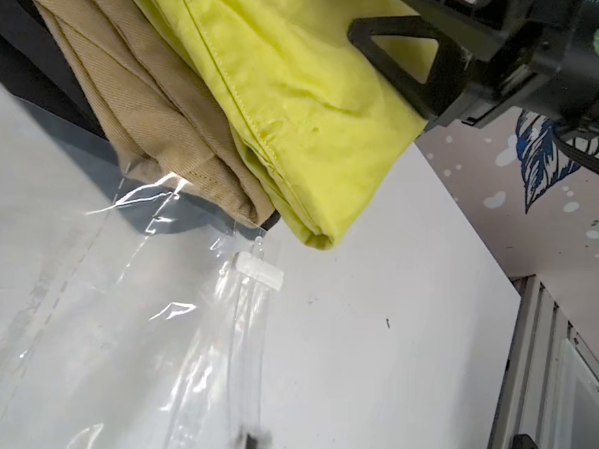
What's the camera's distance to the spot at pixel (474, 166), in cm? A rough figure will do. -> 59 centimeters from the camera.
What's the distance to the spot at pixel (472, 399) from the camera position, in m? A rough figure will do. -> I'd estimate 0.44 meters.
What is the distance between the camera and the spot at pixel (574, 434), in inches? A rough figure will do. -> 21 inches, roughly.
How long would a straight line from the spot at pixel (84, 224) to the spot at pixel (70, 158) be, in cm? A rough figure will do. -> Looks like 4 centimeters.
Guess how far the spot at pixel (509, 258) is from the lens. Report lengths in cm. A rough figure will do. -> About 63 centimeters.
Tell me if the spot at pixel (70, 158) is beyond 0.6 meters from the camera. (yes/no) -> No
